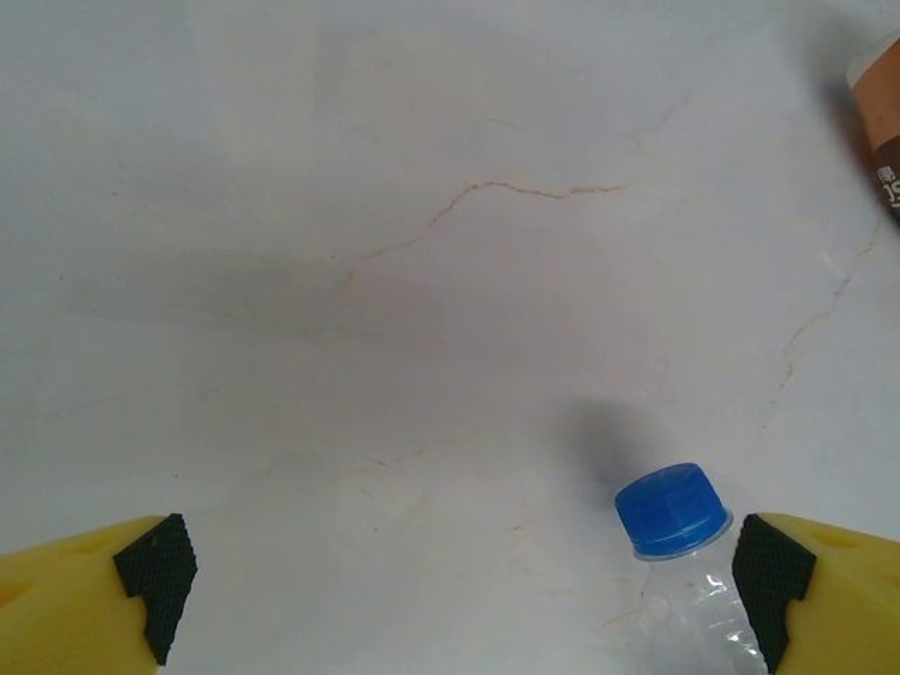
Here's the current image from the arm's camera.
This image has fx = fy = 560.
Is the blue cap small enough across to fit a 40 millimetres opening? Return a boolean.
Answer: True
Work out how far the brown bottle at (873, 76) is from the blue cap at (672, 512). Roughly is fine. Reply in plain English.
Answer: Roughly 237 millimetres.
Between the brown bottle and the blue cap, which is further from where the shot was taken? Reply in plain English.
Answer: The brown bottle is the farther one.
